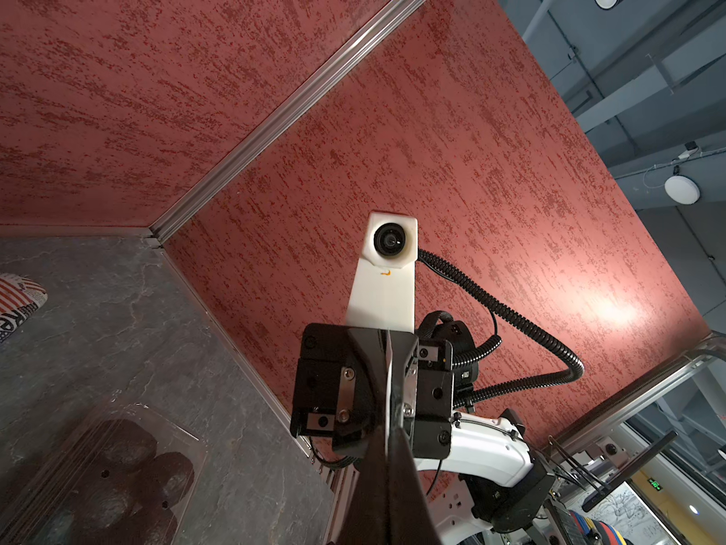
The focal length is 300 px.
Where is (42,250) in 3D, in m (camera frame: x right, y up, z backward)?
(-0.501, 0.033, -0.524)

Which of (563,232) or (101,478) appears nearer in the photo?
(101,478)

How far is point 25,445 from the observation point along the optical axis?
375 millimetres

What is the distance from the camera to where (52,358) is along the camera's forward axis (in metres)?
0.45

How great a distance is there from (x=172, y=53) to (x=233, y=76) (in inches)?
4.70

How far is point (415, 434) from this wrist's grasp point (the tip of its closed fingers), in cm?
10.3

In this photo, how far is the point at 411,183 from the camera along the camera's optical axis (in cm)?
72.5

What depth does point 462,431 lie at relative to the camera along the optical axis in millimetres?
352

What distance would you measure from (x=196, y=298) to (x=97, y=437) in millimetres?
409

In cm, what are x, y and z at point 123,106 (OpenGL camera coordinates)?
(-34.1, 22.3, -46.6)

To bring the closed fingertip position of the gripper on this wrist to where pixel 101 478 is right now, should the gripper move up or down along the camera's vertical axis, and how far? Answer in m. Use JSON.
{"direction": "down", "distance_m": 0.152}

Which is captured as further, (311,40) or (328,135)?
(328,135)

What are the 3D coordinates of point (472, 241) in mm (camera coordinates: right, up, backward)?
(267, 70, -721)

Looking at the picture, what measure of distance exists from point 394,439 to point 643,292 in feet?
2.90

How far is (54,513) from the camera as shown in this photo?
0.993 ft

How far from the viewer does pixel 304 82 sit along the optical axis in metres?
0.70

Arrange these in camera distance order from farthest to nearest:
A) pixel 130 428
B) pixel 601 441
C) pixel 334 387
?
pixel 601 441
pixel 130 428
pixel 334 387

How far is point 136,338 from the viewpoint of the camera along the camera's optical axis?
0.56 metres

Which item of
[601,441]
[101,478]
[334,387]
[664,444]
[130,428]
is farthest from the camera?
[601,441]

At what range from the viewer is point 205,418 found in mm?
574

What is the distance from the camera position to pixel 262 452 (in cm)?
63.3

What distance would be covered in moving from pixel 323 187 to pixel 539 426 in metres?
0.79

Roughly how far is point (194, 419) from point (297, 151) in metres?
0.56

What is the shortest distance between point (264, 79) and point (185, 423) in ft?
1.97

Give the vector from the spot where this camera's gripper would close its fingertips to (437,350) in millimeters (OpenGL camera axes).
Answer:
(44, -1, -115)

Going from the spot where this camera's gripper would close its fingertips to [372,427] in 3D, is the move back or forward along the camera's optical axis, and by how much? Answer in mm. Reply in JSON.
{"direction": "forward", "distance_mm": 65}

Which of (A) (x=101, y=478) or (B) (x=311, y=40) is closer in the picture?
(A) (x=101, y=478)
